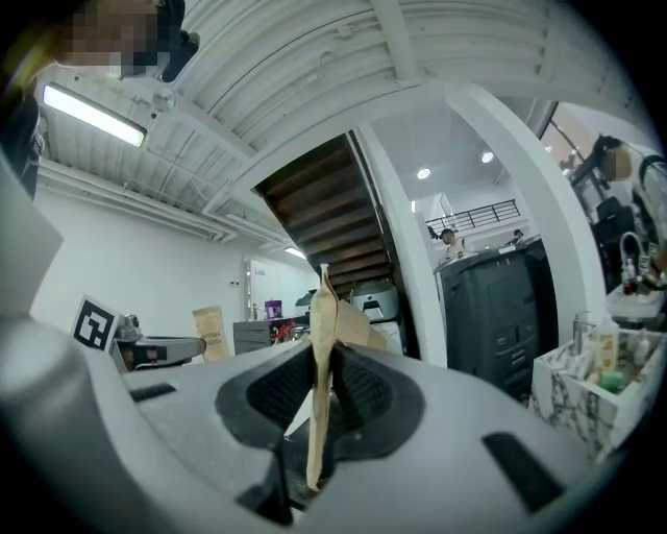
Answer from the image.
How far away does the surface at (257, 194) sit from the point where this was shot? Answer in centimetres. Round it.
It's roughly 180 centimetres from the lens.
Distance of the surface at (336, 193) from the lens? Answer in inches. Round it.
Close to 72 inches.
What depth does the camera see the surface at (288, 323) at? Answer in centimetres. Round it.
It's roughly 114 centimetres from the lens.
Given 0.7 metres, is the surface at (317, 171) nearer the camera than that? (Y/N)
N.
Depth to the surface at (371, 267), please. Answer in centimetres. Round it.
That's 260 centimetres.
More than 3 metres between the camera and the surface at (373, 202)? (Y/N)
N.
